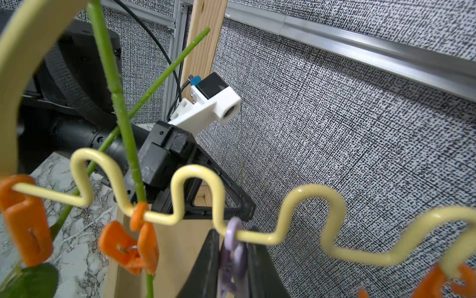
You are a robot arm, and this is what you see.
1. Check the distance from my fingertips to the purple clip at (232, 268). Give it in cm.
1.4 centimetres
